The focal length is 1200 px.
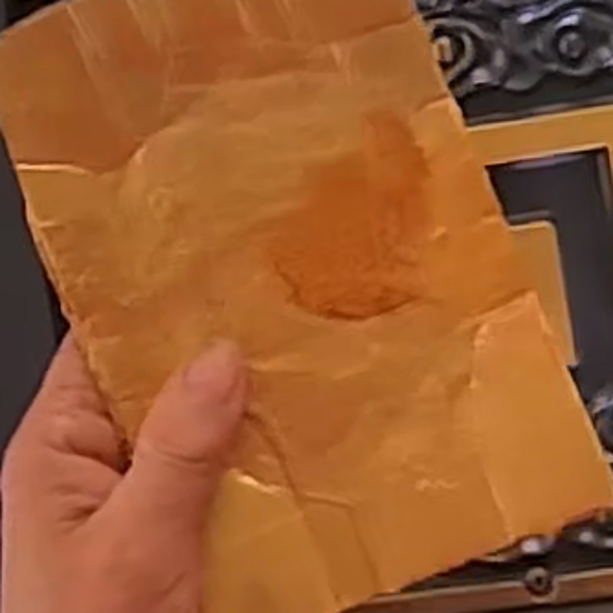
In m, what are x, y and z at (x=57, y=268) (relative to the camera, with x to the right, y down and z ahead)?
(-0.064, -0.010, 0.310)

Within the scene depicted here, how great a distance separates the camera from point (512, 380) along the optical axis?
309 millimetres

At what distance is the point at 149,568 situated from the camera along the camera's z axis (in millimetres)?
293

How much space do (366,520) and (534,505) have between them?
0.043 m

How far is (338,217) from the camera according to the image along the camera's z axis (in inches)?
12.31

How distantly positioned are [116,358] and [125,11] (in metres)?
0.090

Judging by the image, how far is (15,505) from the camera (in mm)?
307

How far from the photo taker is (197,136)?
30.9cm

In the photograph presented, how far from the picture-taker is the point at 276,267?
31.5cm

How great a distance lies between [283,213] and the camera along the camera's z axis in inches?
12.33

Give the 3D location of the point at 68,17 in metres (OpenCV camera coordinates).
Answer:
(-0.060, -0.073, 0.297)

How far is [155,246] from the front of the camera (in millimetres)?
313

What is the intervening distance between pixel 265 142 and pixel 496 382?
3.37 inches

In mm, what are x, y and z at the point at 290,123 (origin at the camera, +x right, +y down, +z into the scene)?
(-4, -48, 309)

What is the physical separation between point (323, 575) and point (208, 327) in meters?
0.069

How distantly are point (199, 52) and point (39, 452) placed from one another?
4.29 inches

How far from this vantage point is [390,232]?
0.312m

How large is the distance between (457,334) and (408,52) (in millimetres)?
74
